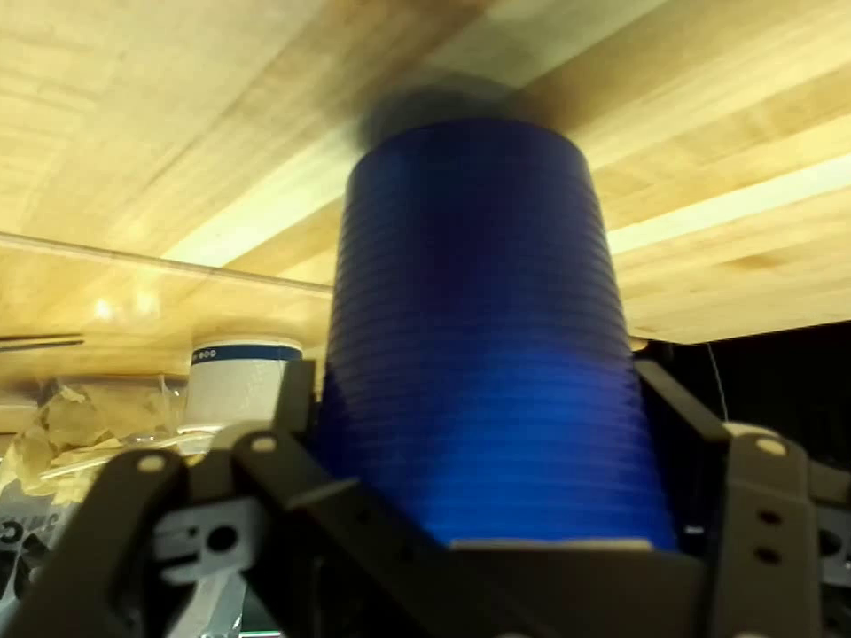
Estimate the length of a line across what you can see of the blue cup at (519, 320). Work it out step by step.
Physical size ≈ 6.7 cm
Edges: (331, 317), (625, 323)
Apparent size = √((625 − 331)² + (323 − 317)²) = 294 px
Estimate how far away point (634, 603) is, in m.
0.084
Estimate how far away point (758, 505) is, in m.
0.095
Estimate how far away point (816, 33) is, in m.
0.136
